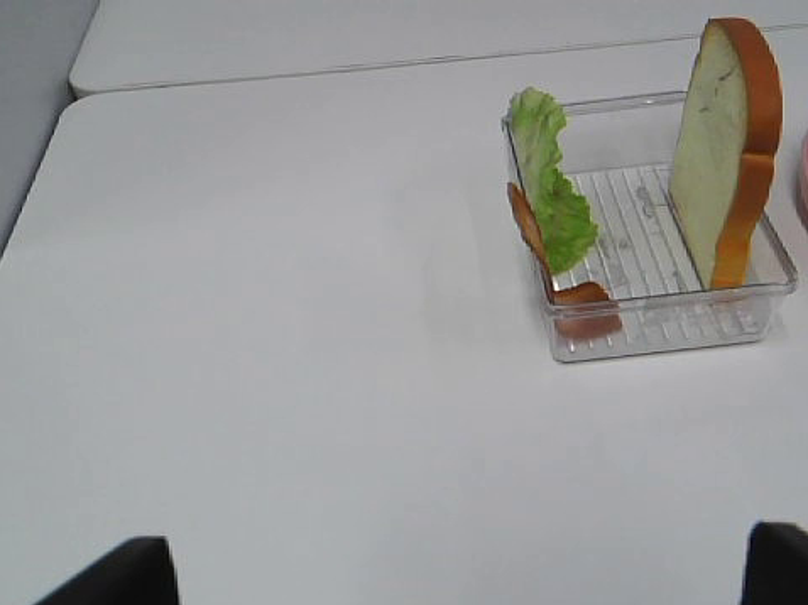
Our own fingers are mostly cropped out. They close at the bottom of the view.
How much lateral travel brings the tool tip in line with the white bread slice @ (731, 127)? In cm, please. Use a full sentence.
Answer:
To be in line with the white bread slice @ (731, 127), the fingertips should slide 14.9cm to the right.
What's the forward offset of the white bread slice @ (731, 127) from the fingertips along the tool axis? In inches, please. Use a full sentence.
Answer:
In the pointing direction, the distance still to close between the jaws and the white bread slice @ (731, 127) is 13.8in.
